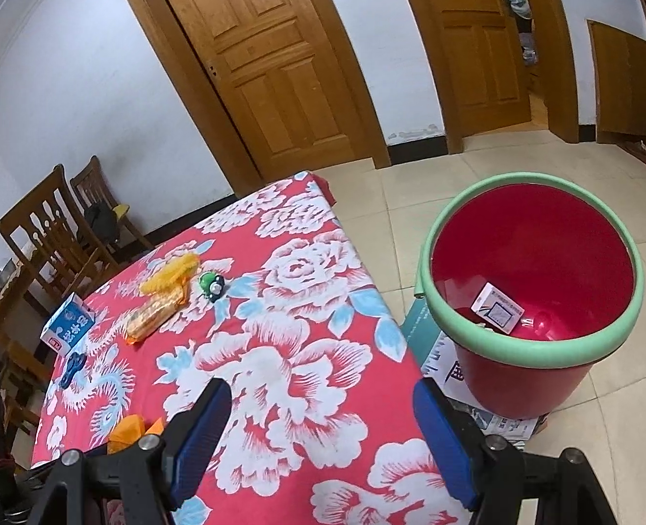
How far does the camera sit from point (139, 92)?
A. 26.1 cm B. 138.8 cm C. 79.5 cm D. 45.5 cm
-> B
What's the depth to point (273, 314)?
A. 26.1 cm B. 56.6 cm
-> A
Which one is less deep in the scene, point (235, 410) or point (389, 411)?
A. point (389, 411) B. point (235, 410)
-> A
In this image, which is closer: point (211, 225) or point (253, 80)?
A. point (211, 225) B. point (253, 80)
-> A
